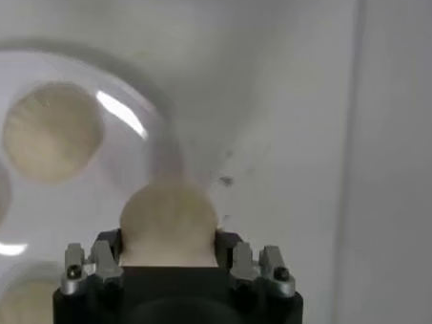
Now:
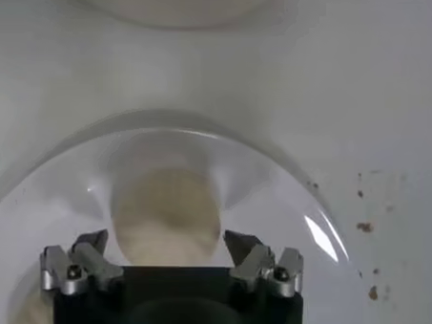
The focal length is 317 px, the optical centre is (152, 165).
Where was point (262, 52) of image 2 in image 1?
[173, 12]
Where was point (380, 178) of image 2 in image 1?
[250, 144]
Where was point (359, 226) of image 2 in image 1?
[222, 178]
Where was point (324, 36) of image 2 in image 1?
[233, 12]
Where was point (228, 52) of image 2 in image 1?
[142, 5]
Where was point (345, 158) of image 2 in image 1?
[225, 121]
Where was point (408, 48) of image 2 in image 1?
[303, 40]
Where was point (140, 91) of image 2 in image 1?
[53, 23]
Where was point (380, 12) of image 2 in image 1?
[288, 3]
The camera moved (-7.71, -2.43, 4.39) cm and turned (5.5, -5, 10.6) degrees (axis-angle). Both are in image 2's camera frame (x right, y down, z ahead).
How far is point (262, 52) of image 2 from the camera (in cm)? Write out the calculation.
Same point in image 1: (173, 12)
Lens distortion: small
With the camera's turn undone = (173, 12) rotated by (-5.5, 5, -10.6) degrees = (175, 43)
Parallax in x = 175 − 262 = -87 px
Pixels from centre = 175 − 152 = 23 px
Depth = (focal length × move right − pixels from centre × move ahead) / parallax = (317 × (-7.71) − 23 × 4.39) / (-87) = (-2444.07 − 100.97) / (-87) = -2545.04 / (-87) = 29.3 cm
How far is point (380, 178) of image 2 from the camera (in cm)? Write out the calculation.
Same point in image 1: (250, 144)
Lens distortion: small
With the camera's turn undone = (250, 144) rotated by (-5.5, 5, -10.6) degrees = (278, 153)
Parallax in x = 278 − 380 = -102 px
Pixels from centre = 278 − 152 = 126 px
Depth = (focal length × move right − pixels from centre × move ahead) / parallax = (317 × (-7.71) − 126 × 4.39) / (-102) = (-2444.07 − 553.14) / (-102) = -2997.21 / (-102) = 29.4 cm
